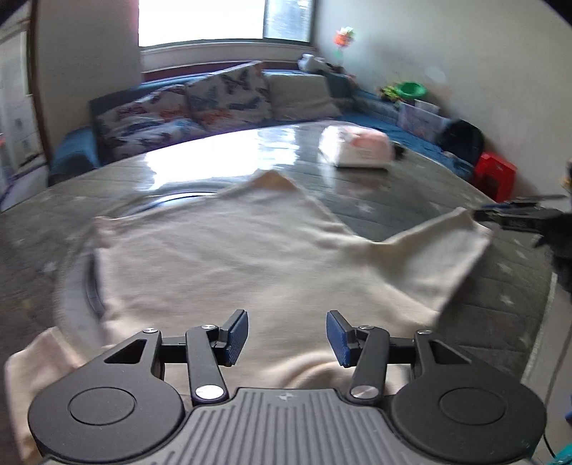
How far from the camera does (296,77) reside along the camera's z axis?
1.840 meters

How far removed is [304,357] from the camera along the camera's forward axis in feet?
0.630

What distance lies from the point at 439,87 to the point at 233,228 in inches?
94.13

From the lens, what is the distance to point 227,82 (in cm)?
158.2

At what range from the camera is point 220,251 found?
28.1cm

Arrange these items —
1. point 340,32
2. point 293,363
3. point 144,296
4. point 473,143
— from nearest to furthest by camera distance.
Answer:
point 293,363 → point 144,296 → point 473,143 → point 340,32

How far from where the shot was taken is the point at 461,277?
267mm

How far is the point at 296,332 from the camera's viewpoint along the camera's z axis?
0.210 meters

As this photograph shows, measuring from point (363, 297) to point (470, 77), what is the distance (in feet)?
7.670

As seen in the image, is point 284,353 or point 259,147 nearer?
point 284,353

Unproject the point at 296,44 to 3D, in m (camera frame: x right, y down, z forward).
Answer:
(0.119, -2.435, 2.445)

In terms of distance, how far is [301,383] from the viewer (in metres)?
0.168

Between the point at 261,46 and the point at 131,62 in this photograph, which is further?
the point at 261,46

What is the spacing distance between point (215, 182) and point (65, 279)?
0.863 ft

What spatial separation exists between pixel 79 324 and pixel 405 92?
256.0 centimetres

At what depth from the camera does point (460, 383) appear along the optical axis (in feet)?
0.180

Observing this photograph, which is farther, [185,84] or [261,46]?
[261,46]

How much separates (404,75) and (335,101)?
2.442ft

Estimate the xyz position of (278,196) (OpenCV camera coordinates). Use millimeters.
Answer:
(-12, -75, 362)

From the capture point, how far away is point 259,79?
1.710 meters

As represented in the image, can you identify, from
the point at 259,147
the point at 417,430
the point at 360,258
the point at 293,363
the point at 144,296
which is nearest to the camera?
the point at 417,430

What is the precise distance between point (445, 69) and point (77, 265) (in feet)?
8.475

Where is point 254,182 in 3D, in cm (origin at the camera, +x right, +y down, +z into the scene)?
(-4.8, -10.0, 38.0)
